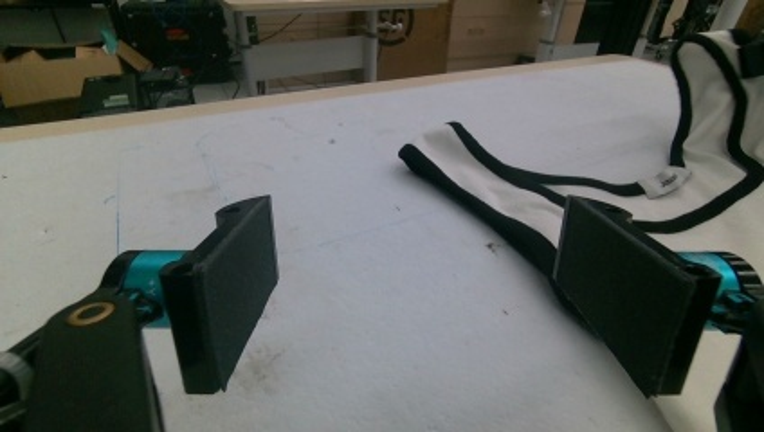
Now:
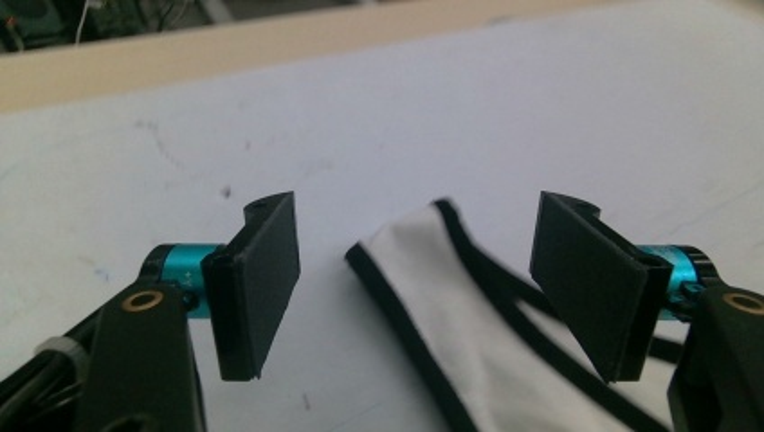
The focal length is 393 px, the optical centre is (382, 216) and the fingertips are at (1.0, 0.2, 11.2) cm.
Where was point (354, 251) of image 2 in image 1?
[405, 153]
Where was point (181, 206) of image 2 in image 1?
[306, 146]
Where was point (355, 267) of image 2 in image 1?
[407, 158]
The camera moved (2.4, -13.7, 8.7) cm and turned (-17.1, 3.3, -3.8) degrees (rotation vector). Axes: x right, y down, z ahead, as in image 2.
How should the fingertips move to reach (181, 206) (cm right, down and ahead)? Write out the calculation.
Match in image 1: (306, 146)
Lens distortion: small
With the camera's turn undone = (306, 146) rotated by (17.1, -3.3, 3.8) degrees = (282, 5)
Parallax in y = 5 − 206 = -201 px
Pixels from centre = 5 − 216 = -211 px
Depth = (focal length × move down − pixels from centre × move ahead) ÷ parallax = (393 × (-13.7) − (-211) × 8.7) ÷ (-201) = (-5384.1 − (-1835.7)) ÷ (-201) = -3548.4 ÷ (-201) = 17.7 cm
Right of the camera = (x − centre x) × depth ÷ focal length = (181 − 382) × 17.7 ÷ 393 = -9.1 cm
Down from the camera = (y − centre y) × depth ÷ focal length = (206 − 216) × 17.7 ÷ 393 = -0.5 cm
From the fingertips = (right, down, depth) − fingertips = (-9.1, -0.5, 17.7) − (1.0, 0.2, 11.2) = (-10.1, -0.7, 6.5) cm
Is that point where the fingertips would close? no
